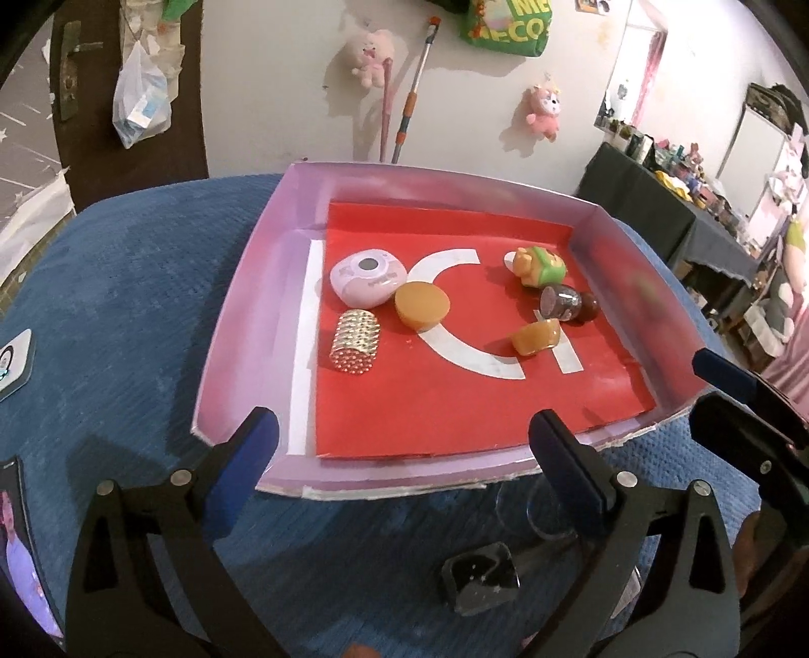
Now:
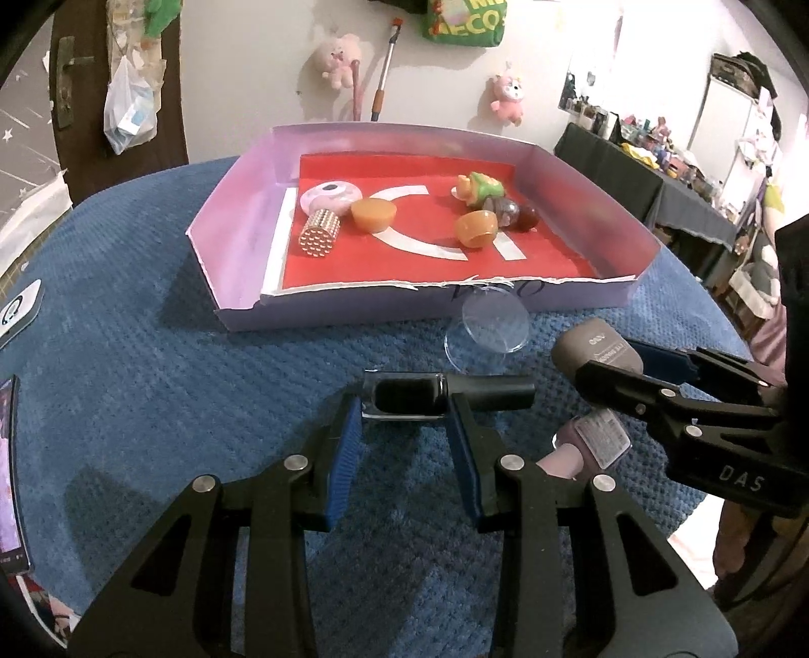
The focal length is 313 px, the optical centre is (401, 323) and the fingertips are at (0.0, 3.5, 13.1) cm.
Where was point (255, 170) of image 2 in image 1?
[274, 223]
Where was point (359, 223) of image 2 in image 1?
[404, 319]
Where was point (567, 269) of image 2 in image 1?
[622, 385]
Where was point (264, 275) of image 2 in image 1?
[290, 397]
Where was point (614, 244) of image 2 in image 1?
[666, 337]
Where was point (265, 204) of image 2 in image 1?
[285, 265]
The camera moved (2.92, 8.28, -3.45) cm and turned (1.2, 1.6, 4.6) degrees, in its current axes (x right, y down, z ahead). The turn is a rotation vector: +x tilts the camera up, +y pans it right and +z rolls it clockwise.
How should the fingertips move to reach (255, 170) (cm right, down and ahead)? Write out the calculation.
Match in image 1: (274, 223)
Lens distortion: too large to triangulate
Depth ≈ 22.8 cm
Right of the camera ≈ -12.7 cm
Down from the camera ≈ -13.3 cm
Offset = (right, down, depth) - fingertips = (-12.7, -13.3, 22.8) - (0.0, 3.5, 13.1) = (-12.7, -16.8, 9.7) cm
Between the fingers? no
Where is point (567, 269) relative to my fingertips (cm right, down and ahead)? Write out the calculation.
Match in image 1: (622, 385)
Lens distortion: too large to triangulate
Depth ≈ 23.9 cm
Right of the camera ≈ 14.2 cm
Down from the camera ≈ -4.6 cm
Offset = (right, down, depth) - fingertips = (14.2, -4.6, 23.9) - (0.0, 3.5, 13.1) = (14.2, -8.1, 10.8) cm
Between the fingers? no
